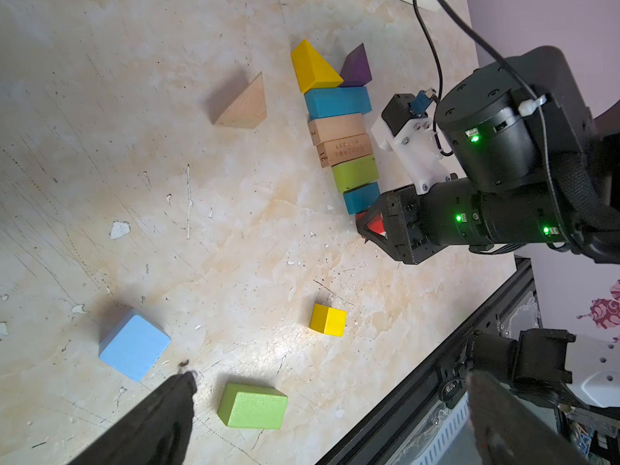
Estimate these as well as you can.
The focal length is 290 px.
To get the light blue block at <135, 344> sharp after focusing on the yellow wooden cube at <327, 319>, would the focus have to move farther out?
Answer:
no
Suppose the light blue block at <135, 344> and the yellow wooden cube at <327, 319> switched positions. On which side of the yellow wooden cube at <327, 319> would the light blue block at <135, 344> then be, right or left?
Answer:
right
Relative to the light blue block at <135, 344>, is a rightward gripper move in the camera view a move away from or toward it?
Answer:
away from
